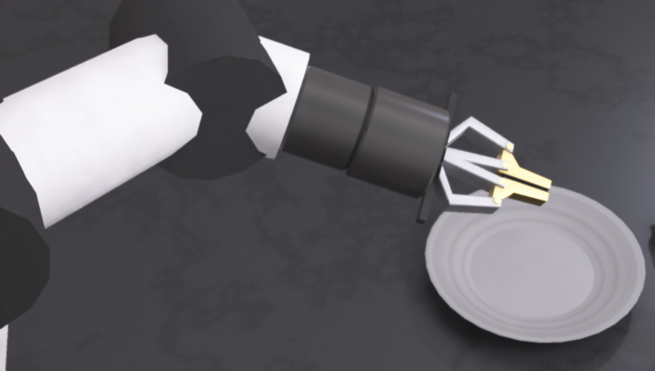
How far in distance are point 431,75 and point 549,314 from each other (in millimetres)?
390

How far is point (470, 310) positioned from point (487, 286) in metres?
0.048

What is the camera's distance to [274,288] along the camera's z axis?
40.23 inches

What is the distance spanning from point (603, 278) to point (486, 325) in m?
0.138

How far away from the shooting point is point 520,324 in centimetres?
96.5

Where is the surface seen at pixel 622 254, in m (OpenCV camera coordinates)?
(0.288, 0.067, 1.014)

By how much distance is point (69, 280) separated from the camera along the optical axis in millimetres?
1041

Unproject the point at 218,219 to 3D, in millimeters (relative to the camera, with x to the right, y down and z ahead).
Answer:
(-115, 36, 1095)

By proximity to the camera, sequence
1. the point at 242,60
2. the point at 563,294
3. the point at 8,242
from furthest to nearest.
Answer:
1. the point at 563,294
2. the point at 242,60
3. the point at 8,242

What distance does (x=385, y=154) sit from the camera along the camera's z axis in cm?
70.9

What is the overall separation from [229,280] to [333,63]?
0.370 meters

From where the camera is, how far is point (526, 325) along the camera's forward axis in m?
0.964

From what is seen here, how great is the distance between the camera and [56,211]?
1.964 ft

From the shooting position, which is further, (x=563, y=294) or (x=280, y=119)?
(x=563, y=294)

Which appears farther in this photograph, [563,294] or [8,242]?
[563,294]

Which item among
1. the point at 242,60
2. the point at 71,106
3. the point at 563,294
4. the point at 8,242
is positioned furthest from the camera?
the point at 563,294

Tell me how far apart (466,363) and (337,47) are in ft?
1.671

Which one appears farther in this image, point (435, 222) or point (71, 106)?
point (435, 222)

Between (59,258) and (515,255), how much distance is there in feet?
1.513

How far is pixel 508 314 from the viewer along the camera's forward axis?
3.210ft

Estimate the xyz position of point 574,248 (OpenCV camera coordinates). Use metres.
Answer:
(0.246, 0.063, 1.040)

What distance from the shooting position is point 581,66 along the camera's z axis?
1.263 meters

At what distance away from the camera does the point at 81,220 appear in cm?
110.3
